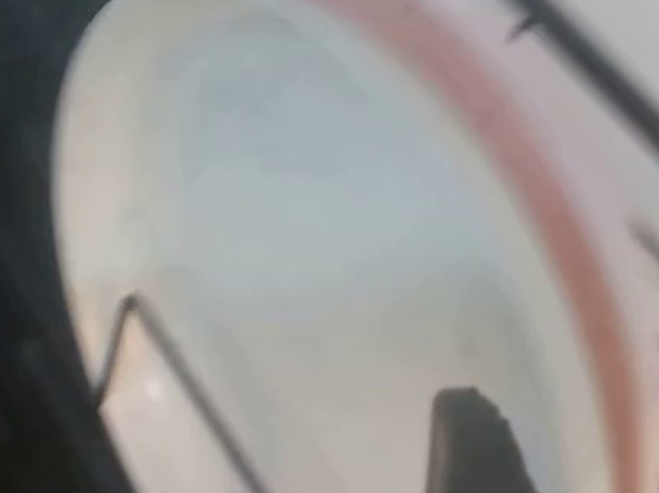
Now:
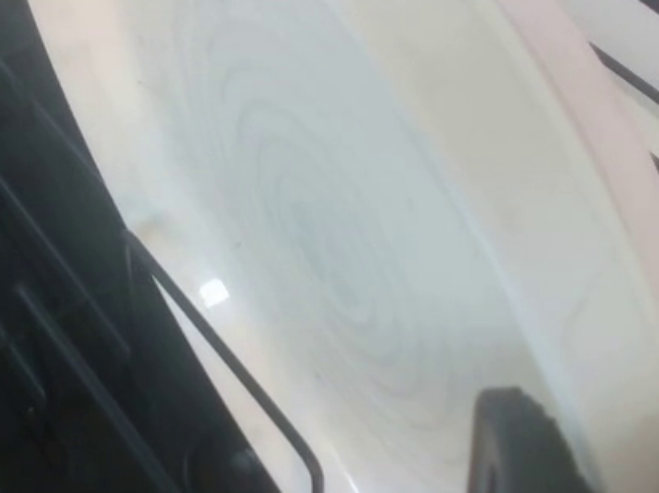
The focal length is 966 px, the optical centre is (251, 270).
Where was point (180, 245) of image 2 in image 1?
[179, 305]
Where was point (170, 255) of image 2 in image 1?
[168, 313]
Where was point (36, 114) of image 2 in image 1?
[18, 129]
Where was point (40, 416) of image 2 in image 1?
out of view
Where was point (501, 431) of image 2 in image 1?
on the gripper
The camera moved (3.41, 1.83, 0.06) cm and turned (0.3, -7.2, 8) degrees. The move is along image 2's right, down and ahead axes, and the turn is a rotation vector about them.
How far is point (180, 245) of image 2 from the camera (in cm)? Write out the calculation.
In image 1: (179, 305)
Lens distortion: small
Without the rotation = (179, 305) rotated by (-0.3, 7.2, -8) degrees = (306, 311)
Disparity in x = 306 − 180 = 126 px
Pixels from centre = 306 − 251 = 55 px
Depth = (focal length × move right − pixels from centre × move ahead) / disparity = (966 × 3.41 − 55 × 0.06) / 126 = (3294.06 − 3.3) / 126 = 3290.76 / 126 = 26.1 cm
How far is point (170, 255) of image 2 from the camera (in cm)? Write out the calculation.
In image 1: (168, 313)
Lens distortion: small
Without the rotation = (168, 313) rotated by (-0.3, 7.2, -8) degrees = (296, 321)
Disparity in x = 296 − 170 = 126 px
Pixels from centre = 296 − 251 = 45 px
Depth = (focal length × move right − pixels from centre × move ahead) / disparity = (966 × 3.41 − 45 × 0.06) / 126 = (3294.06 − 2.7) / 126 = 3291.36 / 126 = 26.1 cm
